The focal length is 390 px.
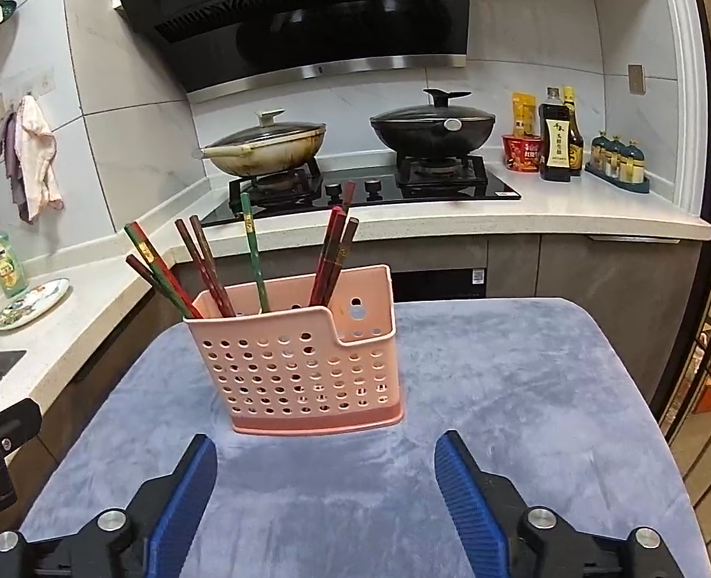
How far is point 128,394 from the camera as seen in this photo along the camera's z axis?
0.47 metres

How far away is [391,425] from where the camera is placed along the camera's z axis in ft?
1.23

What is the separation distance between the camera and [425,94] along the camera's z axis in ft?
3.80

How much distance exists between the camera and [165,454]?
14.37 inches

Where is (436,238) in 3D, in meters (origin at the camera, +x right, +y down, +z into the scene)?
(0.163, -0.103, 0.777)

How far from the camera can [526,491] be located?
279 mm

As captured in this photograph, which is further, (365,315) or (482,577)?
(365,315)

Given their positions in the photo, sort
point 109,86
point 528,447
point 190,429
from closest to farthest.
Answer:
point 528,447 < point 190,429 < point 109,86

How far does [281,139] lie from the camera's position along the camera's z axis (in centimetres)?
86.9

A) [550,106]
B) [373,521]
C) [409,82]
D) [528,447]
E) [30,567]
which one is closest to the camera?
[30,567]

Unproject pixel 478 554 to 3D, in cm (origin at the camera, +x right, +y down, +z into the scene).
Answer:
(3.0, 5.9, 7.2)

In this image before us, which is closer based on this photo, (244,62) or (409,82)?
(244,62)

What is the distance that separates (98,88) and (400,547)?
3.407 feet

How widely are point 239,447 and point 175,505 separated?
0.32 metres

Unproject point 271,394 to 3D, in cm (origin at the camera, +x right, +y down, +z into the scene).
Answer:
(-7.9, 9.9, 35.8)

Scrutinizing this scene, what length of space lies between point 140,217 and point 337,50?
0.74 metres

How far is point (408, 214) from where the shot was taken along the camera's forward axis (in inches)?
30.43

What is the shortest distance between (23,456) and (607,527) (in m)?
0.66

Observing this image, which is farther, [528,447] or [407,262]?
[407,262]

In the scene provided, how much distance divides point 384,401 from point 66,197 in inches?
34.67

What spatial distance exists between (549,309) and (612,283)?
429 mm

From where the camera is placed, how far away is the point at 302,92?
117.1cm

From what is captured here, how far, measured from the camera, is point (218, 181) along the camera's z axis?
4.317 ft
